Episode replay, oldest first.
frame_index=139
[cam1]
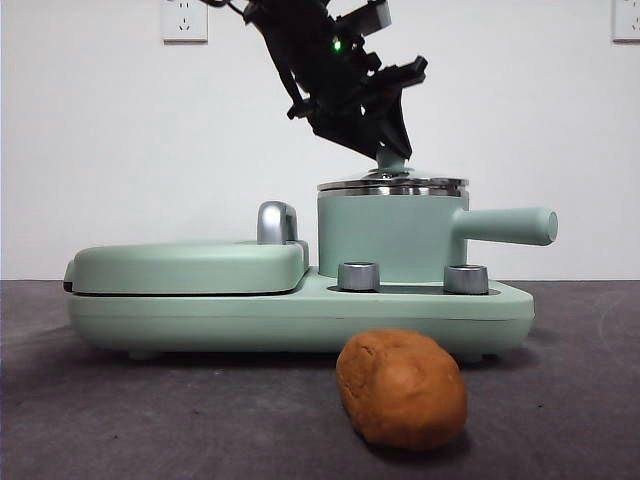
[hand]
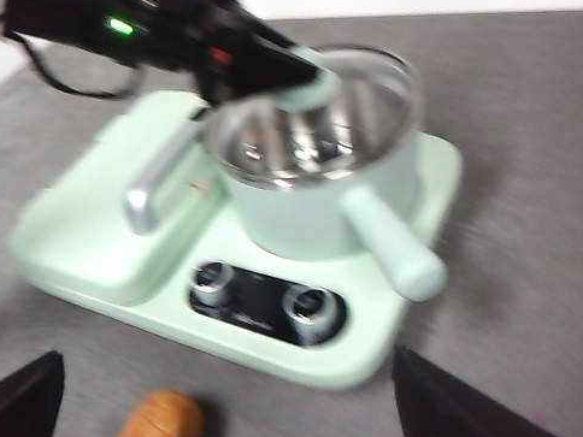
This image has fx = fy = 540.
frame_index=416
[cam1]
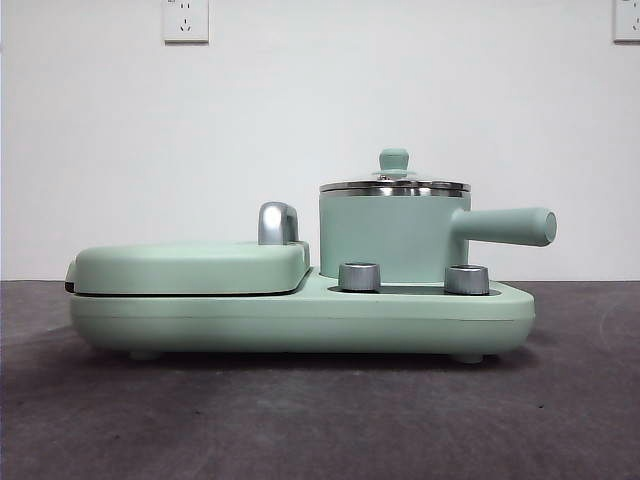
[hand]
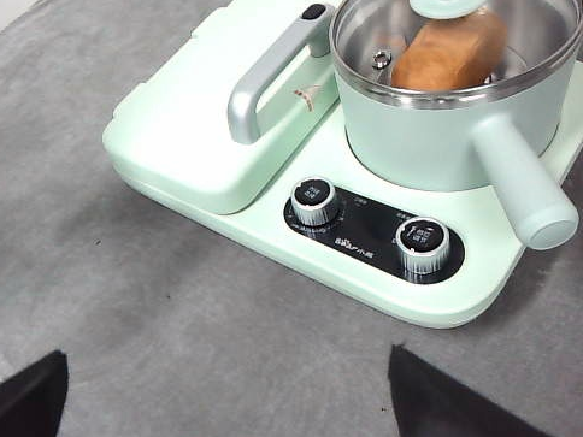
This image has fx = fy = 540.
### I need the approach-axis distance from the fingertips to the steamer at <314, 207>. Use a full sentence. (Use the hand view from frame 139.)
The gripper's remaining advance to be level with the steamer at <314, 207> is 26 centimetres.

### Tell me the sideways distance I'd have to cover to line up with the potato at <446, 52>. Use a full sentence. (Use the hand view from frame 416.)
I need to move sideways to line up with the potato at <446, 52>, and the move is 14 centimetres to the right.

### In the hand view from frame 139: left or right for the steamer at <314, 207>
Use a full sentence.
For alignment with the steamer at <314, 207>, the direction of travel is right.

